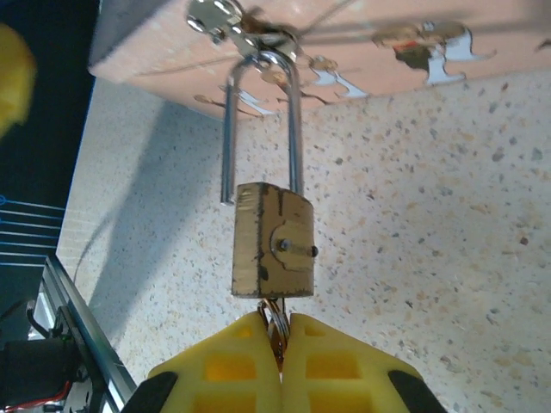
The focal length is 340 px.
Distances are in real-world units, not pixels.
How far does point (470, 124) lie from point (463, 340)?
0.232ft

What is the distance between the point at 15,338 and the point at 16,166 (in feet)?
1.031

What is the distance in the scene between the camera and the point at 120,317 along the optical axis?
31.1 cm

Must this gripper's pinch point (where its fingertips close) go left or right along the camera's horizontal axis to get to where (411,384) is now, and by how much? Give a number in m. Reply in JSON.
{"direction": "right", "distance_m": 0.022}

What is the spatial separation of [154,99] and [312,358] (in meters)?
0.336

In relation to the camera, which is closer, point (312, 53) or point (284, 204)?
point (284, 204)

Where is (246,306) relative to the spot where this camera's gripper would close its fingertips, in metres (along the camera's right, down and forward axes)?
(-0.018, 0.018, 0.089)

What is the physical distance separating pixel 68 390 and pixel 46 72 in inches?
20.60

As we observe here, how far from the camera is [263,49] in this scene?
0.106 m

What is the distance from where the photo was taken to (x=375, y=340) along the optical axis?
12.5 centimetres

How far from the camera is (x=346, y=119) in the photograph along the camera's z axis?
0.504 feet

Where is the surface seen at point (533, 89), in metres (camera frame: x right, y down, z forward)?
(0.078, -0.037, 0.101)

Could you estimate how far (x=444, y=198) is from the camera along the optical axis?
0.115m

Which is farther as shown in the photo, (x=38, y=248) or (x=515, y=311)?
(x=38, y=248)

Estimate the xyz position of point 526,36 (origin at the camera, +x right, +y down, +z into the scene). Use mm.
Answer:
(66, -46, 89)

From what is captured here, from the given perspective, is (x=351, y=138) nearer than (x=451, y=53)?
No

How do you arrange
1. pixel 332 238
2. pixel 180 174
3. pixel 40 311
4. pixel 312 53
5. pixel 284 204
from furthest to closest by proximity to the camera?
pixel 40 311 → pixel 180 174 → pixel 332 238 → pixel 312 53 → pixel 284 204

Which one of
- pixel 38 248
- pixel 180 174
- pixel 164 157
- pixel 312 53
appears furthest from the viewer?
pixel 38 248

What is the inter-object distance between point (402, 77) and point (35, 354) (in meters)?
0.412

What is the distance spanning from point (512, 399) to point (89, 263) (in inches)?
17.32

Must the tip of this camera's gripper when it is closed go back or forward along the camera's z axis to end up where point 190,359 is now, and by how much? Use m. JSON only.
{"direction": "back", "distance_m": 0.024}

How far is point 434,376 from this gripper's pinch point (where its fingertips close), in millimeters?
55

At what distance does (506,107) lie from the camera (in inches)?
4.17

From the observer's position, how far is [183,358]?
0.069m

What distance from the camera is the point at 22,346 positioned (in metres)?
0.340

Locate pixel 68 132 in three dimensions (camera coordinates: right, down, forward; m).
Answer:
(-0.387, -0.143, 0.620)

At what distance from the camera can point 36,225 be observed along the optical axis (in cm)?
60.9
